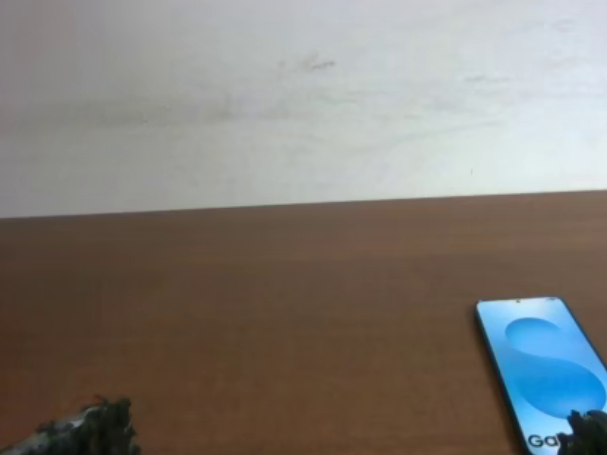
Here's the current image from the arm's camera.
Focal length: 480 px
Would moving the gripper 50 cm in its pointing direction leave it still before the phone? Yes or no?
no
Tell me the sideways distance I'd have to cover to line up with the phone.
right: 13.6 cm
